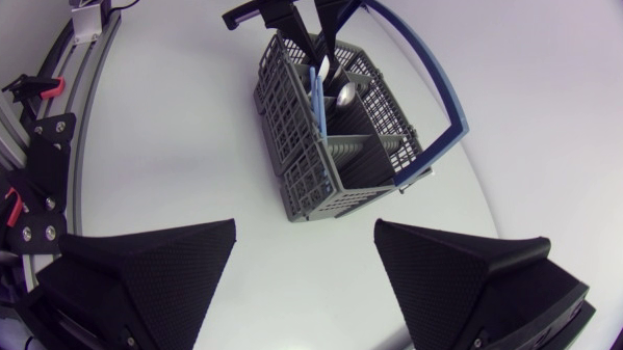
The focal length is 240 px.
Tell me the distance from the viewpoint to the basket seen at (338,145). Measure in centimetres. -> 23.6 centimetres
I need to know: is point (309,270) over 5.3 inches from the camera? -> yes
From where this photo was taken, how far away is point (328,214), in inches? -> 11.0 inches
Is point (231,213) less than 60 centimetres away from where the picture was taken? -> yes
